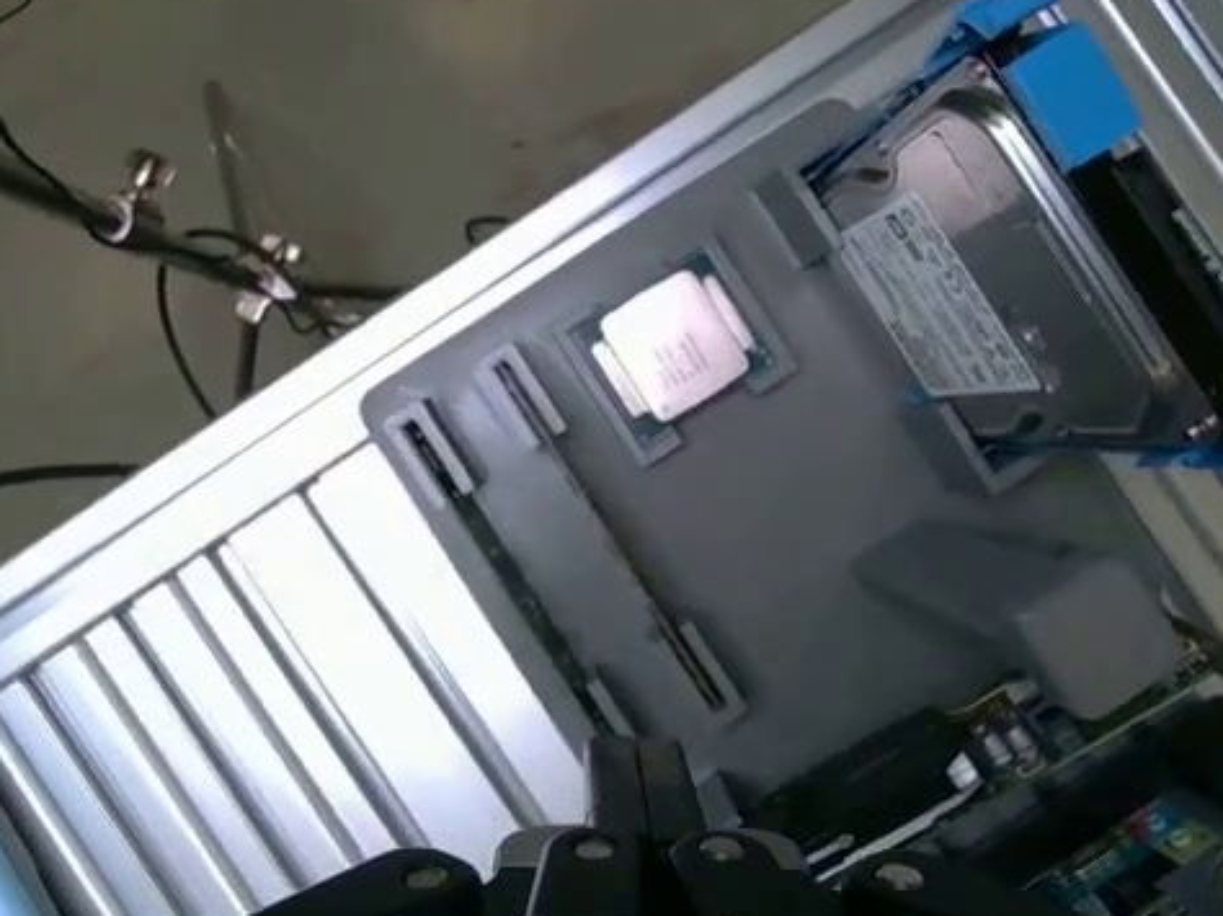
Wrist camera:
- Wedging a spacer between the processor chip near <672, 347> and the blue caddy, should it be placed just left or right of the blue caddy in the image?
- left
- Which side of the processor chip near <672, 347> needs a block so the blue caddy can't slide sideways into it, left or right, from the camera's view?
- right
